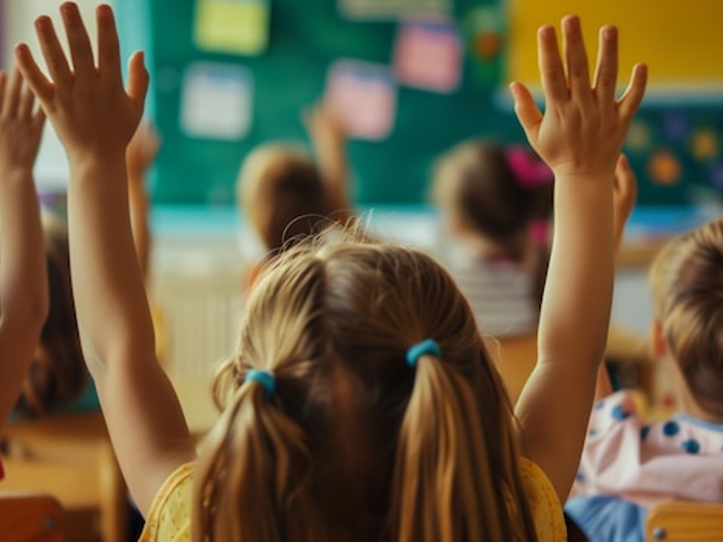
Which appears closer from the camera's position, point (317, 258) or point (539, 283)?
point (317, 258)

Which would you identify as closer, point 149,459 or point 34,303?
point 149,459

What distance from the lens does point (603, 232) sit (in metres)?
1.25

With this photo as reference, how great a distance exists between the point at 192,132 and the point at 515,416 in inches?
133

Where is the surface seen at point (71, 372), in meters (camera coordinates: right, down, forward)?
(-0.59, 0.21, 2.36)

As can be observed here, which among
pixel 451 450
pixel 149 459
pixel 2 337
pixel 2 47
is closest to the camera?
pixel 451 450

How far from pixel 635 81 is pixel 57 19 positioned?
3319 mm

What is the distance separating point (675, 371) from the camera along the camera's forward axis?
1.73 m

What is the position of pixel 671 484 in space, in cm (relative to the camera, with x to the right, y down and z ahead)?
(44, 30, 162)

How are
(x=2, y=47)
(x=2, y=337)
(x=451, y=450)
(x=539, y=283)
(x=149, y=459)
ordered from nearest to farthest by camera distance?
1. (x=451, y=450)
2. (x=149, y=459)
3. (x=2, y=337)
4. (x=539, y=283)
5. (x=2, y=47)

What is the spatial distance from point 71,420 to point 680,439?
1281 mm

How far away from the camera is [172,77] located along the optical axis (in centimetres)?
435

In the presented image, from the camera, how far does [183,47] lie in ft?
14.2

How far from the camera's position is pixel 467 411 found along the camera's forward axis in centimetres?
101

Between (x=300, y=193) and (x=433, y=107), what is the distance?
1.50 m

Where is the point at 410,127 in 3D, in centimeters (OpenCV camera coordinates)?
(19, -57, 458)

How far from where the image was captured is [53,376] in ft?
7.69

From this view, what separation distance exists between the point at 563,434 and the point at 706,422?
0.55m

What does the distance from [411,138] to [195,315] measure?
3.63 ft

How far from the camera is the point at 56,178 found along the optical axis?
14.1ft

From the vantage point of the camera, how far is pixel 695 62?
469cm

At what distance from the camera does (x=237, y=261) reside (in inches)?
172

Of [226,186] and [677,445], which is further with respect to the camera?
[226,186]
